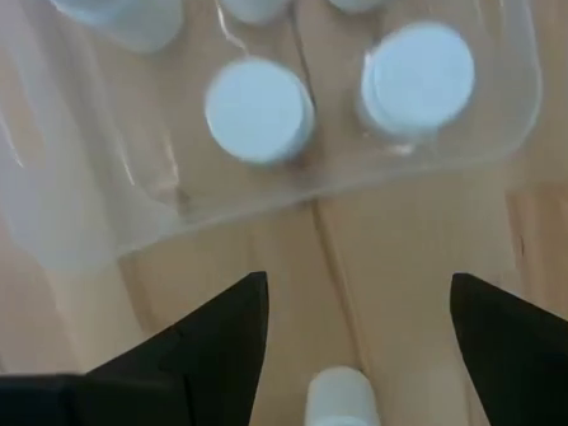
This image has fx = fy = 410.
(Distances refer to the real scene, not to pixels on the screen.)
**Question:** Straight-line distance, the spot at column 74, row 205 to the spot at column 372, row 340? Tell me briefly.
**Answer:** About 0.187 m.

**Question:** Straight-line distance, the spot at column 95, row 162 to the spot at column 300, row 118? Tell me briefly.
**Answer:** About 0.141 m.

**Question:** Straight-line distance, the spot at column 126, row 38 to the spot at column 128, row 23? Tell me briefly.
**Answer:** About 0.015 m.

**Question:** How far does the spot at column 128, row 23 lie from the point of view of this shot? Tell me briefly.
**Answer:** 0.181 m.

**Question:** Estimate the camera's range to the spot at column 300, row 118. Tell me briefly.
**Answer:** Around 0.150 m.

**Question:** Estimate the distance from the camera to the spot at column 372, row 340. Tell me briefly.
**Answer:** Roughly 0.234 m from the viewpoint.

